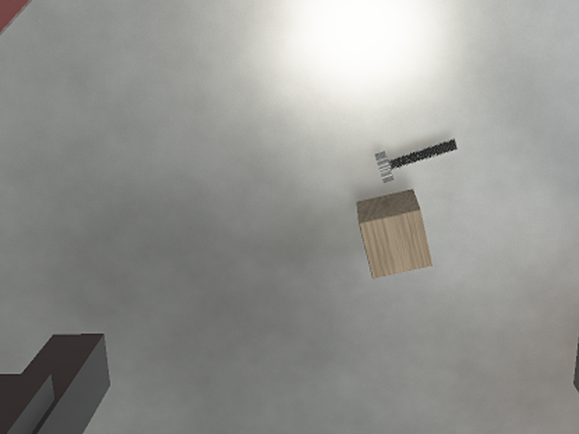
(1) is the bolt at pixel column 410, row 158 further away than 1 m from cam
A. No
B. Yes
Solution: A.
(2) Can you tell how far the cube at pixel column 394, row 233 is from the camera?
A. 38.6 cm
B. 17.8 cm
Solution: A.
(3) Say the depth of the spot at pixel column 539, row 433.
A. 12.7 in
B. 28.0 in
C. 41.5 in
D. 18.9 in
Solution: D.
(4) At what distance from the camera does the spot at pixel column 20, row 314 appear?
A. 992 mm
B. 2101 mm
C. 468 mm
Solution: C.
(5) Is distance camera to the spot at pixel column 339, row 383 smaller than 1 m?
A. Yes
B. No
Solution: A.
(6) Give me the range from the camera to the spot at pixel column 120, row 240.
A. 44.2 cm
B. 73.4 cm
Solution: A.
